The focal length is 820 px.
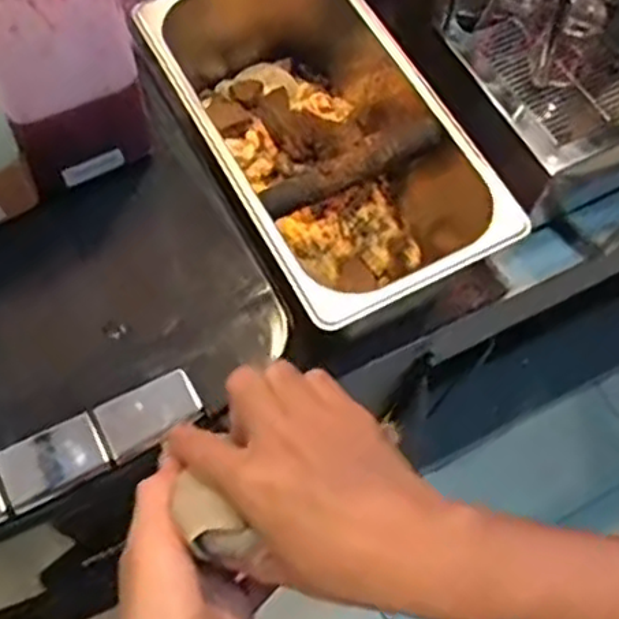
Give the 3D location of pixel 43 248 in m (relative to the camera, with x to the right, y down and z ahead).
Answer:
(-0.165, -0.038, 0.500)

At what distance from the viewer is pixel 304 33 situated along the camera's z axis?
2.462 feet

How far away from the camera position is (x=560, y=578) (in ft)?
1.193

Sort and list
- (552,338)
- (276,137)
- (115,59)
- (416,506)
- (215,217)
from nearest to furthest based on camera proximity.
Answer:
(416,506), (115,59), (215,217), (276,137), (552,338)

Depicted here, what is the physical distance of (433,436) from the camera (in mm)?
1677

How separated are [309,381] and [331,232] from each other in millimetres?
284

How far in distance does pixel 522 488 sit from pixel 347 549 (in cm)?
145.9

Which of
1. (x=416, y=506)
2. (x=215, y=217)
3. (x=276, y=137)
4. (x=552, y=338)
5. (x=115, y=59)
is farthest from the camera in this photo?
(x=552, y=338)

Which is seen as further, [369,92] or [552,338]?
[552,338]

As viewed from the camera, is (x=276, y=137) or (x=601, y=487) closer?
(x=276, y=137)

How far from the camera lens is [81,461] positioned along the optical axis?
44.5 centimetres

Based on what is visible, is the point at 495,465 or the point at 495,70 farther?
the point at 495,465

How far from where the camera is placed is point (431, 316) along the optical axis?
711 mm

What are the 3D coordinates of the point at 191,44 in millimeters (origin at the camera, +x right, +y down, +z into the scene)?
(-108, -245, 747)

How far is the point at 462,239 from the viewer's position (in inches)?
27.21

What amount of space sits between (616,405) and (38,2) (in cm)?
164.7

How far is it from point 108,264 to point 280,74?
0.293 m

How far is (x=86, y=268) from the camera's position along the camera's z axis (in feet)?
1.648

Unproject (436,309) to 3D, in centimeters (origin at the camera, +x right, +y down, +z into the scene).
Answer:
(10.9, 0.0, 70.8)

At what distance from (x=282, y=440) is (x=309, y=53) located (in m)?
0.491

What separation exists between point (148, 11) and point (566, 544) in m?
0.501

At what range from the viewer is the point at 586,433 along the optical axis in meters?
1.676

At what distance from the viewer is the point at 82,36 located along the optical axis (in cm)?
41.1
